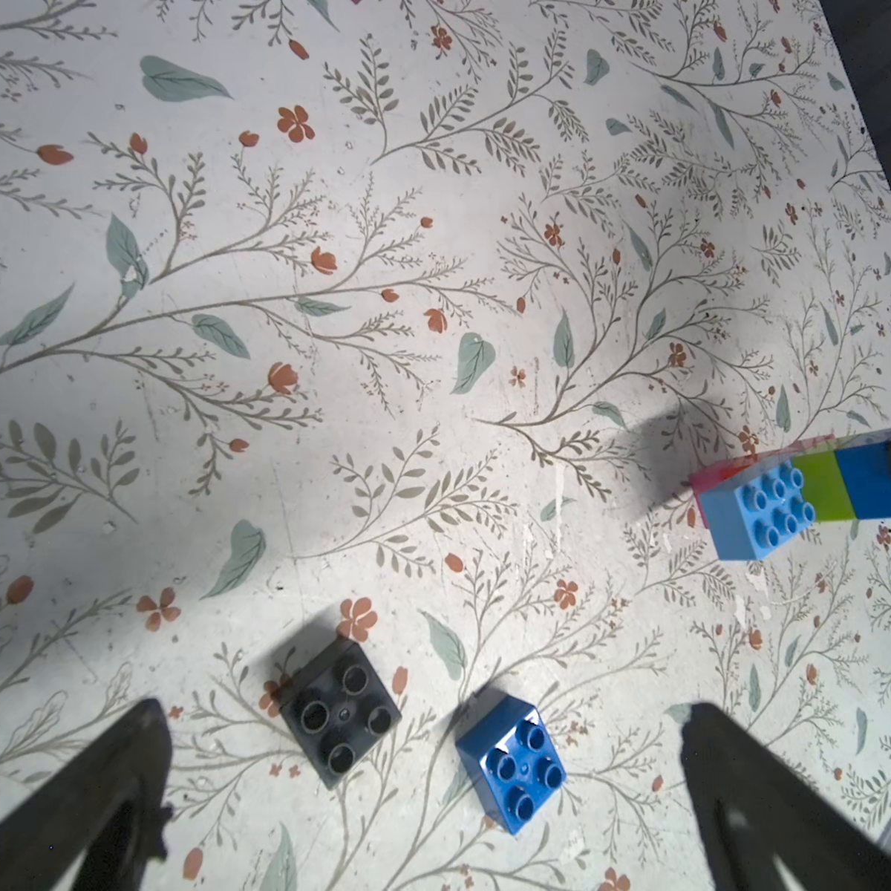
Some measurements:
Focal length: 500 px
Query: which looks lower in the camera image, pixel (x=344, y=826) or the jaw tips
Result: pixel (x=344, y=826)
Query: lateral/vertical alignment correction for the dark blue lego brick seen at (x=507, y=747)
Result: right 2.6 cm, down 9.7 cm
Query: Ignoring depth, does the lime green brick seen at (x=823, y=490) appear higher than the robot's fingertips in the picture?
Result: yes
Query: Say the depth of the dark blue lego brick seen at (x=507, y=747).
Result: roughly 19.3 cm
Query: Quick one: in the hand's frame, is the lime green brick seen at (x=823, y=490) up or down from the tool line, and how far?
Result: down 3.7 cm
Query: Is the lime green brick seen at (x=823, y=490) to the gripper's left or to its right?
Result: right
